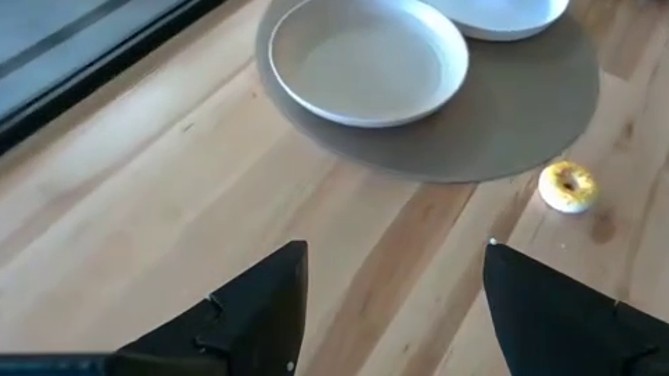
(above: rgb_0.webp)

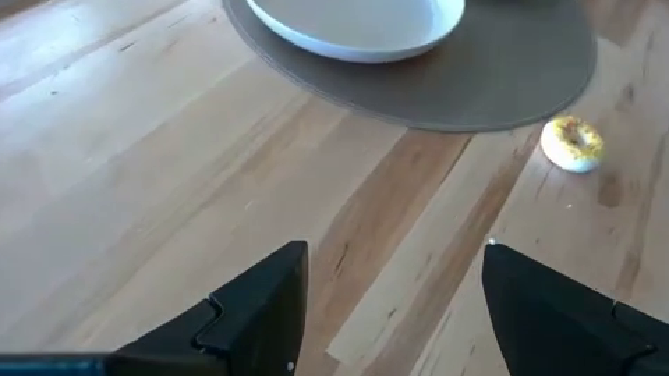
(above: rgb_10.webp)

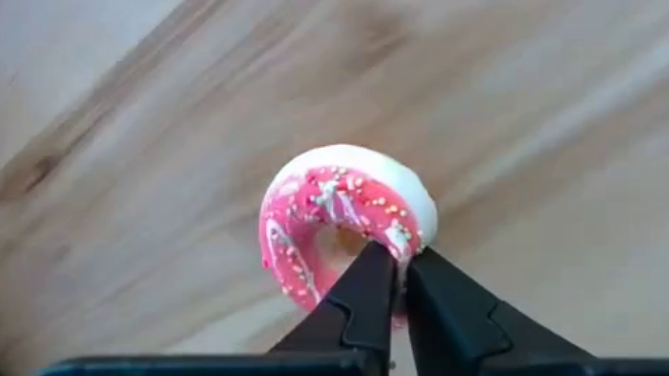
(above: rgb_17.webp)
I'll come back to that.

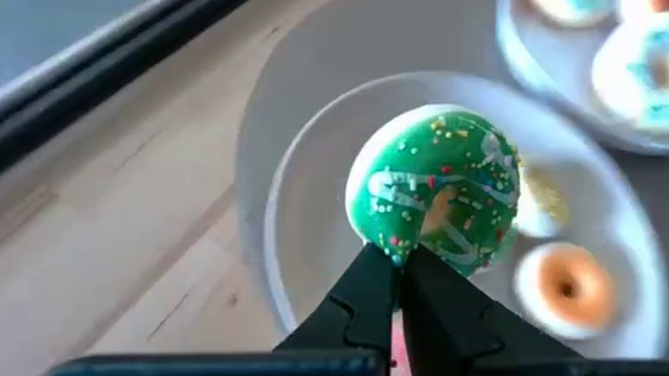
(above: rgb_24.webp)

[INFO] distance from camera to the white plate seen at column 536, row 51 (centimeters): 32.1
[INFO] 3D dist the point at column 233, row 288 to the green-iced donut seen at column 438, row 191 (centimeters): 14.6
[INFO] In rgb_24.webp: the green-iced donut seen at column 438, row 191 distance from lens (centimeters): 10.0
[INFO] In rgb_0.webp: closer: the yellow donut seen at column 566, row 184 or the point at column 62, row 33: yellow donut seen at column 566, row 184
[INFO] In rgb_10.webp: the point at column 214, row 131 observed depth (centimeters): 32.2
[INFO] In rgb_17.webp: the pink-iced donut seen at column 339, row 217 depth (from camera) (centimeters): 10.4
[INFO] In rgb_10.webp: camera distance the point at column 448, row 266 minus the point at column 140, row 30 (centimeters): -8.9
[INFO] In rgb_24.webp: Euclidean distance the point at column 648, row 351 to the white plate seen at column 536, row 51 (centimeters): 21.6
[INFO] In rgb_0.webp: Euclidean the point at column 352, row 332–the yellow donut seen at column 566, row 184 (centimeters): 23.2
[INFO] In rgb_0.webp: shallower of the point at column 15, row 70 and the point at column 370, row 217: point at column 370, row 217
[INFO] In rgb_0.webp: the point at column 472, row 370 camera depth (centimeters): 31.8
